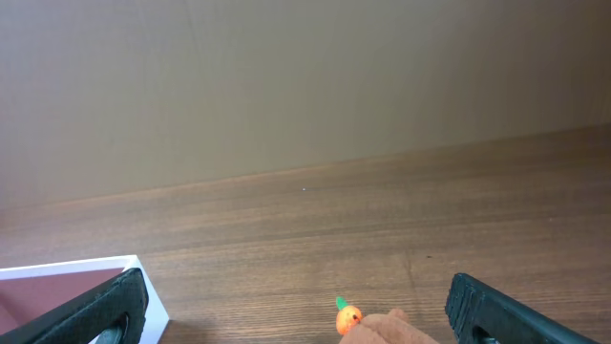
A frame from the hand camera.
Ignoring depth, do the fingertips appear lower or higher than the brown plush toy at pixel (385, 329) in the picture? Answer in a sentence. The fingertips are higher in the picture.
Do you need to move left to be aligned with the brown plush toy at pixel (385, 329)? no
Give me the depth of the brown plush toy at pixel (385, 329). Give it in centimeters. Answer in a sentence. From the lens, the brown plush toy at pixel (385, 329) is about 19.8cm away.
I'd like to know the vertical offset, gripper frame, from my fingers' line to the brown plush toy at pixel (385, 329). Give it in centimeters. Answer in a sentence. In the tool frame, the up-or-down offset from the tool line to the brown plush toy at pixel (385, 329) is 10.4cm down.
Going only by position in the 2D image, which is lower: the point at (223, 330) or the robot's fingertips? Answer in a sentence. The point at (223, 330) is lower in the 2D image.
